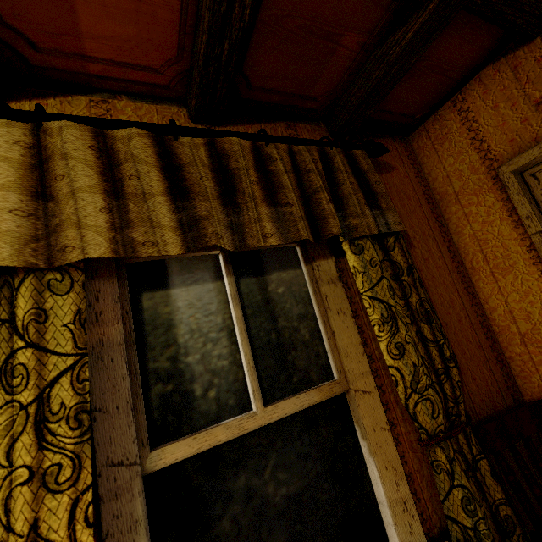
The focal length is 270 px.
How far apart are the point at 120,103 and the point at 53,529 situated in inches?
57.8

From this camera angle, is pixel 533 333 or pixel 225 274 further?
pixel 533 333

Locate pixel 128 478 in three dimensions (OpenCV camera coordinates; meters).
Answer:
(-0.43, 0.62, 0.81)

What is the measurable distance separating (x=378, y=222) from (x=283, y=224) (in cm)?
51

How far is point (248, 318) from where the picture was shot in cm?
118

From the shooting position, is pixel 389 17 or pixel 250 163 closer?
pixel 250 163

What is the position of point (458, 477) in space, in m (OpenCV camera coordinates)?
(0.74, 0.82, 1.07)

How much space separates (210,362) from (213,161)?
0.79 meters

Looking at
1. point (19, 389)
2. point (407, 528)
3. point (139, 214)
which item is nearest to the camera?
point (19, 389)

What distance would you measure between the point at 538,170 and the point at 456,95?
697 millimetres

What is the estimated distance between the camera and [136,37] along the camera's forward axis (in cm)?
103

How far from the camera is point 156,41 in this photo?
1.06 metres

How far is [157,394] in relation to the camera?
0.96m

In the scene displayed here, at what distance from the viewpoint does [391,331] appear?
3.87 feet

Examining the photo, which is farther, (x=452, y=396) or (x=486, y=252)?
(x=486, y=252)

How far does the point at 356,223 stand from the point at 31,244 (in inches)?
45.9

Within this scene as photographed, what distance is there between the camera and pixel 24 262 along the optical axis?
27.8 inches

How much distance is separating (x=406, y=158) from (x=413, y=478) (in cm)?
190

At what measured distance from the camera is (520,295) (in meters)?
1.56

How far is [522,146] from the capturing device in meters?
1.47

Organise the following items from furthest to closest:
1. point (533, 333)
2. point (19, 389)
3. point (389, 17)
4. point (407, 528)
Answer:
point (533, 333)
point (389, 17)
point (407, 528)
point (19, 389)

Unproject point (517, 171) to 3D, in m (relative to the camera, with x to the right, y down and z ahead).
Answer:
(1.35, -0.54, 1.48)

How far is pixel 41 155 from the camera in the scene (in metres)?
0.82
